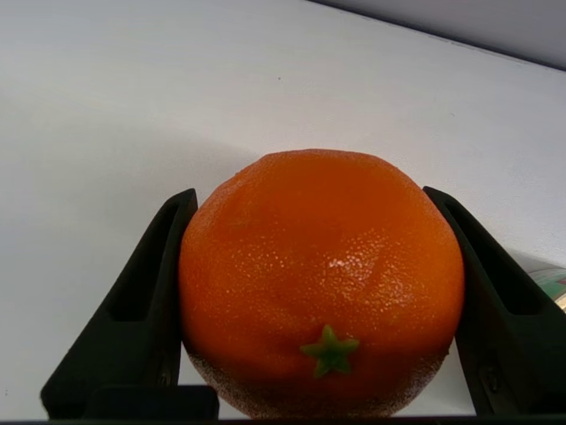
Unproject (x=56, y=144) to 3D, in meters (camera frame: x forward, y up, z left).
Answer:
(0.164, 0.029, 0.098)

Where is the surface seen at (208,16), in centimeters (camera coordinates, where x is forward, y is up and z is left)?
(16.3, 8.4, 3.2)

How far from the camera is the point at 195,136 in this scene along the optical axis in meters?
0.16

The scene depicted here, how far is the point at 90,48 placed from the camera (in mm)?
166

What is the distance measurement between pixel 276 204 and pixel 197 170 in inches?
3.59

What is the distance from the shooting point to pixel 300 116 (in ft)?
0.52

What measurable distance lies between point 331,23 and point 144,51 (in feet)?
0.27

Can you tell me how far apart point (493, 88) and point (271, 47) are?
9.3cm

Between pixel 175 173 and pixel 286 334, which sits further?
pixel 175 173

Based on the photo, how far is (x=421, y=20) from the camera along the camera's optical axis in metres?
0.15

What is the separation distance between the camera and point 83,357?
67 millimetres

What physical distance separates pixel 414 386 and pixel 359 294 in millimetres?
26

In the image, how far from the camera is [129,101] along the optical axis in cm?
16.3

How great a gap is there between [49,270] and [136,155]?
0.202 ft

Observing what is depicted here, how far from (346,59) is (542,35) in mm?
73

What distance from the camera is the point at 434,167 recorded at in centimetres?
15.5

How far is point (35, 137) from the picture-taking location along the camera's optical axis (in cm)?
16.5

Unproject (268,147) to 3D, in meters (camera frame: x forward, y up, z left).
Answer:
(0.159, 0.027, 0.006)

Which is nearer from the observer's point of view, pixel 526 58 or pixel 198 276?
pixel 198 276

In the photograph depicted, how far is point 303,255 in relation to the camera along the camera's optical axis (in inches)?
2.81

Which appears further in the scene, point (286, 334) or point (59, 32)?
point (59, 32)

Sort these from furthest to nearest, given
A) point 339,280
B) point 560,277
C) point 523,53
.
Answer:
point 523,53 > point 560,277 > point 339,280

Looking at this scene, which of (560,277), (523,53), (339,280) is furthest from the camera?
(523,53)
